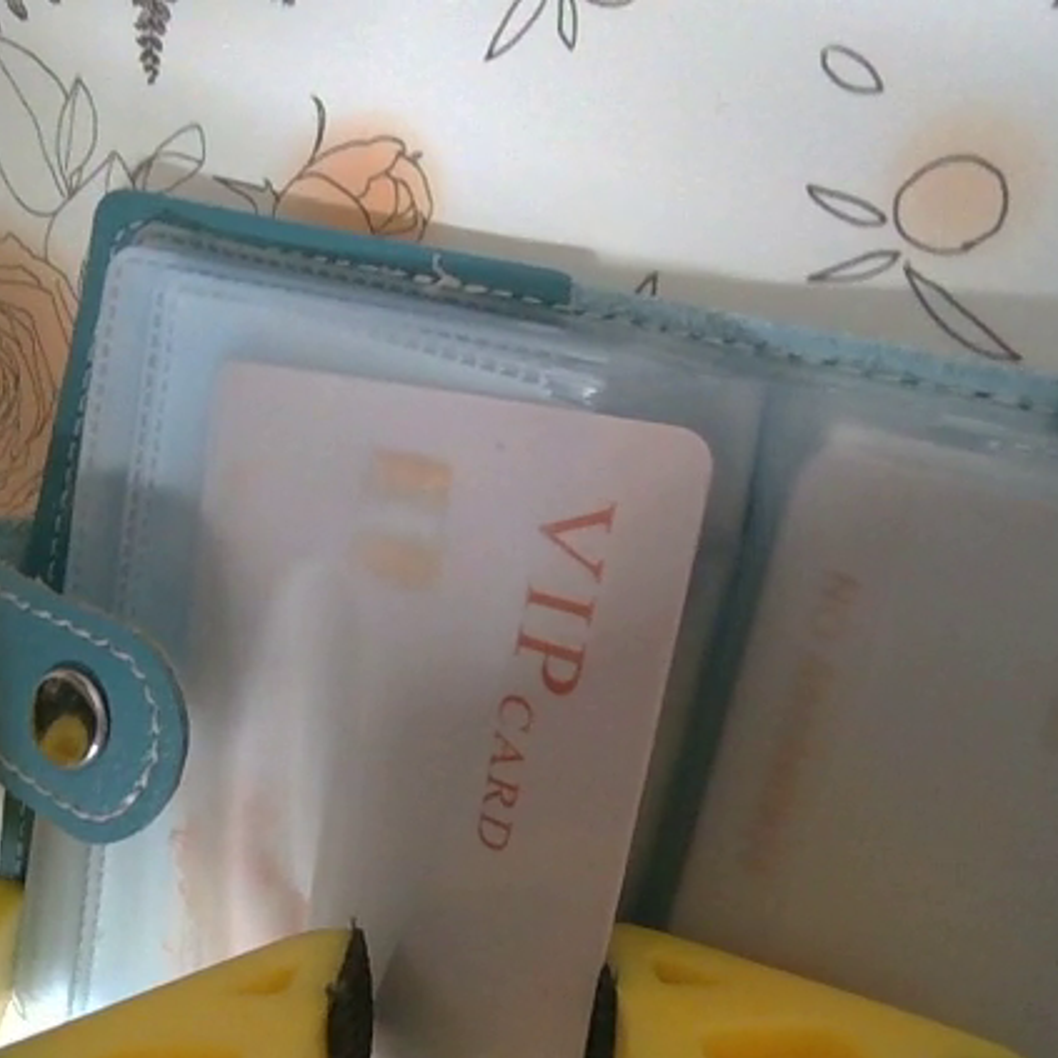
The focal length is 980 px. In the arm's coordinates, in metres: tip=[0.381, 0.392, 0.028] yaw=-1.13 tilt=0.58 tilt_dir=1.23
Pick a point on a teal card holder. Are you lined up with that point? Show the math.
Teal card holder: at (166, 351)
Spot straight below the gripper: (472, 971)
Error right in the picture ≈ -0.036 m
Error up in the picture ≈ 0.062 m
Picture right, in the arm's axes = (cos(yaw), sin(yaw)) = (cos(-1.13), sin(-1.13)) = (0.427, -0.904)
Picture up, in the arm's axes = (-sin(yaw), cos(yaw)) = (0.904, 0.427)
Move = error right * picture right + error up * picture up = -0.036 * (0.427, -0.904) + 0.062 * (0.904, 0.427) = (0.041, 0.059) m
New position = tip + move = (0.381, 0.392) + (0.041, 0.059) = (0.422, 0.451) m
Length of the move = sqrt(0.041^2 + 0.059^2) = 0.072 m
Lined up (within 0.02 m)? 0.072 >= 0.02, so no
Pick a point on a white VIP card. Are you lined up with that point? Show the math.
White VIP card: at (478, 629)
Spot straight below the gripper: (472, 971)
Error right in the picture ≈ 0.002 m
Error up in the picture ≈ 0.032 m
Picture right, in the arm's axes = (cos(yaw), sin(yaw)) = (cos(-1.13), sin(-1.13)) = (0.427, -0.904)
Picture up, in the arm's axes = (-sin(yaw), cos(yaw)) = (0.904, 0.427)
Move = error right * picture right + error up * picture up = 0.002 * (0.427, -0.904) + 0.032 * (0.904, 0.427) = (0.030, 0.012) m
New position = tip + move = (0.381, 0.392) + (0.030, 0.012) = (0.411, 0.404) m
Length of the move = sqrt(0.030^2 + 0.012^2) = 0.032 m
Lined up (within 0.02 m)? 0.032 >= 0.02, so no
